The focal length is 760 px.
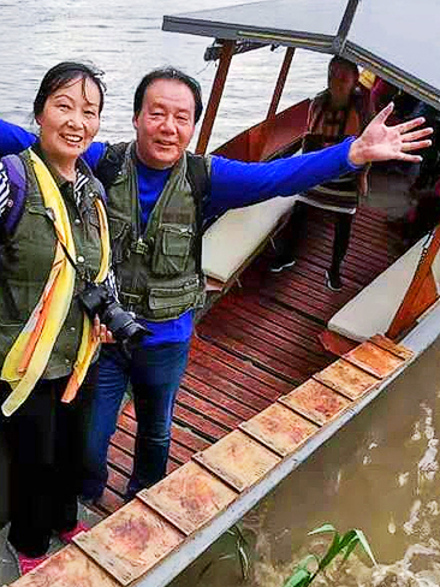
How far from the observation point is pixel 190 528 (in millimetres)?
2686

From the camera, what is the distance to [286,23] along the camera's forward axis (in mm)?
4633

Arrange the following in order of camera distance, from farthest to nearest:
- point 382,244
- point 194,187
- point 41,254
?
point 382,244 → point 194,187 → point 41,254

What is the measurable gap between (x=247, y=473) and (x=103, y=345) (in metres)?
0.81

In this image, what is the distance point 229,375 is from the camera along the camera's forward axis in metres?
4.55

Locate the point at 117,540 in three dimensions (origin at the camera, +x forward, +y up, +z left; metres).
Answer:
(2.59, -0.87, 0.36)

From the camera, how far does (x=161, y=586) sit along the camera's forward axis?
2510 millimetres

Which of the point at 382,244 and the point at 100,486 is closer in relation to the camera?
the point at 100,486

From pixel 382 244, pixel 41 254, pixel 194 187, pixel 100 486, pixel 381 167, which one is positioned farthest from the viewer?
pixel 381 167

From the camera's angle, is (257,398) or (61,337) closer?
(61,337)

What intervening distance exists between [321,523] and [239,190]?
7.26 feet

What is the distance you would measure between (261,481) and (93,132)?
5.16 ft

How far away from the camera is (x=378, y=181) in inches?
318

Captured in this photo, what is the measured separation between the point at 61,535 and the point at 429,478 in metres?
2.45

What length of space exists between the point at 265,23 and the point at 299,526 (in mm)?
2855

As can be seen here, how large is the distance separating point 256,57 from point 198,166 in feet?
51.6

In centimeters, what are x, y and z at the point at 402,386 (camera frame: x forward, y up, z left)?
(543, -66, -125)

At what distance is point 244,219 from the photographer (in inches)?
208

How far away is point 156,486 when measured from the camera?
9.37 feet

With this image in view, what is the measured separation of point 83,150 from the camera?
2.22 m

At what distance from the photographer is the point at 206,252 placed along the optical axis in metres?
5.00

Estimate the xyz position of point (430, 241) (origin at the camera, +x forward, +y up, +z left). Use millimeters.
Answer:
(4476, 283, -1174)

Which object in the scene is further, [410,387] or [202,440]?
[410,387]
